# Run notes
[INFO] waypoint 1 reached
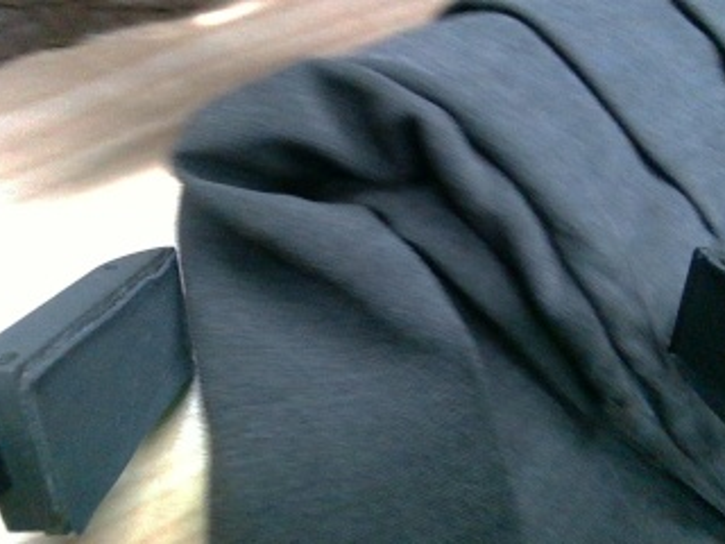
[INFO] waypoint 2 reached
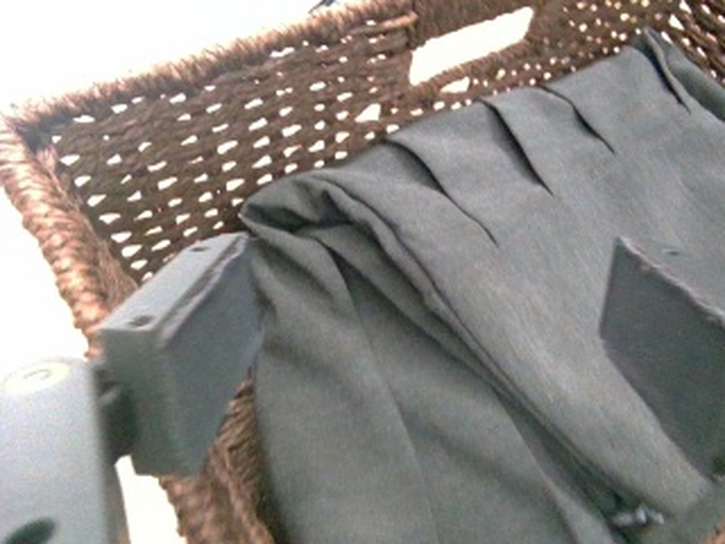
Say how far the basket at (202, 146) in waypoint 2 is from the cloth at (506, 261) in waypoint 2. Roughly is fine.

about 13 centimetres

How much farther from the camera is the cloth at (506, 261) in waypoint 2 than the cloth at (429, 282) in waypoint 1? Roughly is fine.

11 centimetres

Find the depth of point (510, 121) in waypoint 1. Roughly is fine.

about 11 centimetres

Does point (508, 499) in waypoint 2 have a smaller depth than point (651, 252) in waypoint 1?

no

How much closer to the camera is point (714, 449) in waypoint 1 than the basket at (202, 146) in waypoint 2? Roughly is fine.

10 centimetres

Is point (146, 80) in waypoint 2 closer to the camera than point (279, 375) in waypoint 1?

no

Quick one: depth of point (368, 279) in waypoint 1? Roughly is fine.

about 9 centimetres

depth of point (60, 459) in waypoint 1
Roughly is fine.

about 6 centimetres

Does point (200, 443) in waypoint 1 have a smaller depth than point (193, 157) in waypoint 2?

yes

